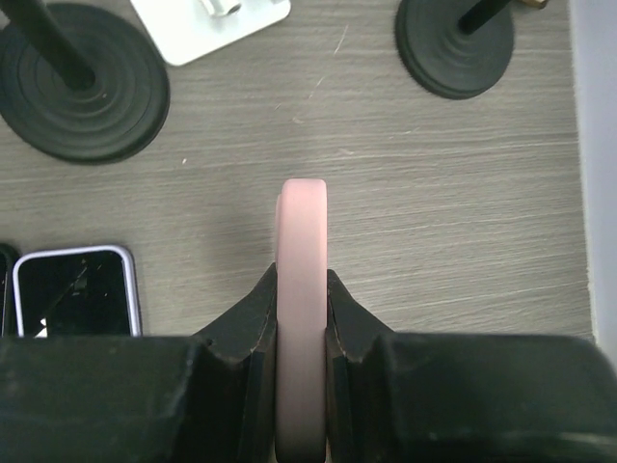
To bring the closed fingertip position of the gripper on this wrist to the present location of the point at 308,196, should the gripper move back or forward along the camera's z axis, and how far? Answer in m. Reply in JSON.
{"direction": "back", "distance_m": 0.052}

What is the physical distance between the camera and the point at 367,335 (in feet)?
0.263

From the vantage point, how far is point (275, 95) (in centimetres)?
30.2

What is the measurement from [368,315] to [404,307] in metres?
0.245

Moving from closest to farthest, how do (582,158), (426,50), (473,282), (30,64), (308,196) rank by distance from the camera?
(308,196)
(30,64)
(426,50)
(473,282)
(582,158)

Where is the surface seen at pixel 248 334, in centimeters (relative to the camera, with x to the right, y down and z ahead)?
(-1.3, 2.2, 8.0)

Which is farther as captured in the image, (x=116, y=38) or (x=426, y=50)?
(x=426, y=50)

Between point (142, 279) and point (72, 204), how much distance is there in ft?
0.239

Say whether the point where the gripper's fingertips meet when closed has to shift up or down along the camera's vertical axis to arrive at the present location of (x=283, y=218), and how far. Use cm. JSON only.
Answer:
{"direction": "up", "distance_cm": 2.1}

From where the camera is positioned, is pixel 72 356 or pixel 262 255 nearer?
pixel 72 356

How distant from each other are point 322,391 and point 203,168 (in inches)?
9.30

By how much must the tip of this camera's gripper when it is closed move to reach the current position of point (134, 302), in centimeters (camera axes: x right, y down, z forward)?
(-12.3, 3.3, 12.0)

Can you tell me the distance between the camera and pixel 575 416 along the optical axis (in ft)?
0.097

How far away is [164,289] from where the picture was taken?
0.284m

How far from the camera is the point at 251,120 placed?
298mm

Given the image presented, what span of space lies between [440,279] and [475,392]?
0.320m

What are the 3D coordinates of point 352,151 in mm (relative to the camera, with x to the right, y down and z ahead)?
(35, -66, 316)

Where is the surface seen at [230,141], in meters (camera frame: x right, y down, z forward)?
(-0.062, -0.070, 0.295)

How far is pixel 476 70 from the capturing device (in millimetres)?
324

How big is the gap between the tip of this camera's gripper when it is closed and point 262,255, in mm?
154

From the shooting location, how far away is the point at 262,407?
0.072 metres

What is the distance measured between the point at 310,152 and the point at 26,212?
0.212 meters

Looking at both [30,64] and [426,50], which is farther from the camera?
[426,50]

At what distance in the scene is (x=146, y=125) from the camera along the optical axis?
10.54 inches

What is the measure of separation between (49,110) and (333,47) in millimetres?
215

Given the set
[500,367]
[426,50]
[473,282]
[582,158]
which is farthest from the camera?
[582,158]

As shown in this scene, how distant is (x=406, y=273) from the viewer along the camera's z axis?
32.6 centimetres
